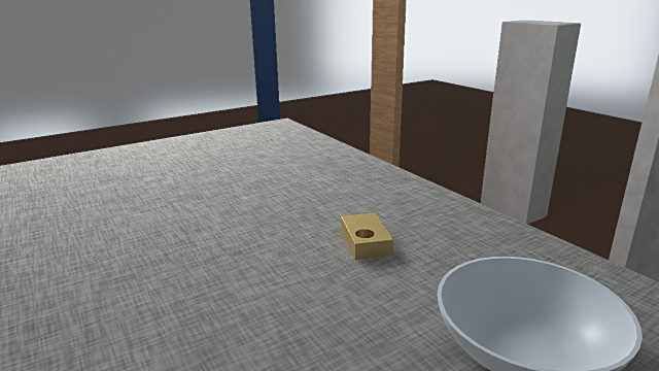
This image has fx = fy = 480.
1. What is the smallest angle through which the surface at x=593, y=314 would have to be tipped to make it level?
53°.
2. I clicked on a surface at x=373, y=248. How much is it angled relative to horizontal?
90°.
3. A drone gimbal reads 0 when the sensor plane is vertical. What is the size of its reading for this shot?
23°.
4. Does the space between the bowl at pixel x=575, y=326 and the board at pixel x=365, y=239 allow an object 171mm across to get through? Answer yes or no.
No.
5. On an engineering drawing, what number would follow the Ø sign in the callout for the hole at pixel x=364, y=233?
20mm.
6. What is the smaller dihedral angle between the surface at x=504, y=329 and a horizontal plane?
0°.
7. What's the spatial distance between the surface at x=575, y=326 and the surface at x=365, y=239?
204mm.
